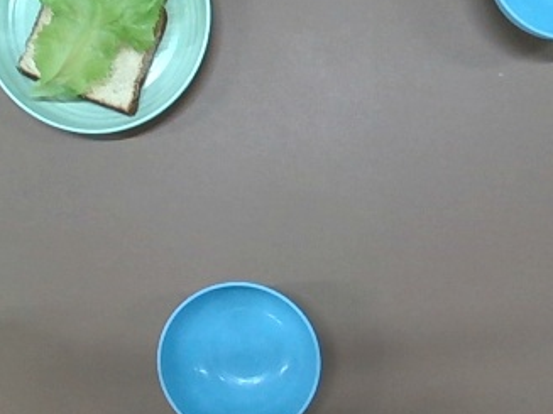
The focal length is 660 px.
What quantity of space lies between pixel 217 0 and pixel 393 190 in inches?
8.86

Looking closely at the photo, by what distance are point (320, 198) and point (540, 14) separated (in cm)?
24.3

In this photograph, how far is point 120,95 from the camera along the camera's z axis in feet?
1.866

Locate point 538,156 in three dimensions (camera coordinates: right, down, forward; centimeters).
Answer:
(22.9, -4.4, 56.7)

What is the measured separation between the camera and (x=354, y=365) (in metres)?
0.581

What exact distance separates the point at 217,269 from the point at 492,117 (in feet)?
0.908

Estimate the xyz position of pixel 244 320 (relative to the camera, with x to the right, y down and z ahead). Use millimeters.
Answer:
(-28, 99, 570)

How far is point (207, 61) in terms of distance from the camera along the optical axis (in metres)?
0.583

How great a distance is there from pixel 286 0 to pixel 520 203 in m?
0.270

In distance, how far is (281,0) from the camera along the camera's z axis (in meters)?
0.578

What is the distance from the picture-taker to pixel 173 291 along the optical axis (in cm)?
59.0

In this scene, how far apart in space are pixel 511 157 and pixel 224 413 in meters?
0.335

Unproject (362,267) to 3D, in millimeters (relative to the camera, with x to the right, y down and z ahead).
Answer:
(77, 54, 579)

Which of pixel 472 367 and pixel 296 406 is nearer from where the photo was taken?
pixel 296 406

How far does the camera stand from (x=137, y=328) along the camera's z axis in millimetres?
593

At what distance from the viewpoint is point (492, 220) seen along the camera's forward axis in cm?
57.0

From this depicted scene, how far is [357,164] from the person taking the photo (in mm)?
577

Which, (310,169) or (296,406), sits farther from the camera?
(310,169)

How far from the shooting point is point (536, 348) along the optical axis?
570 millimetres

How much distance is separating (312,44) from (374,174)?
0.126m
